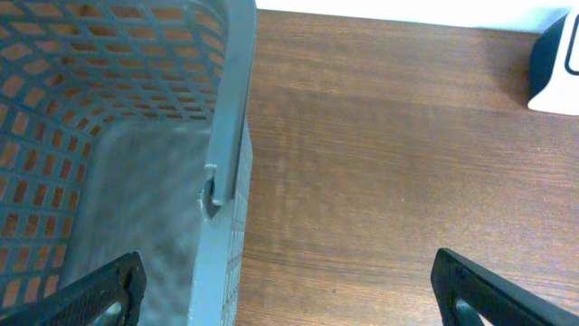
So how far away from us is point (199, 110) in this picture?
(A) 20.5 cm
(B) 10.8 cm
(C) 38.9 cm
C
Depth of point (493, 312) from the viewer?
(A) 6.7 cm
(B) 17.8 cm
(C) 10.9 cm
(D) 4.1 cm
A
Of the two, point (400, 234) and point (114, 75), which one is farther back?
(A) point (114, 75)
(B) point (400, 234)
B
point (177, 135) further than 20 cm from cam
(A) No
(B) Yes
B
Work out how far point (145, 104) is from the camera's viewpoint.
(A) 38.3 cm
(B) 8.5 cm
(C) 18.0 cm
(D) 4.0 cm
A
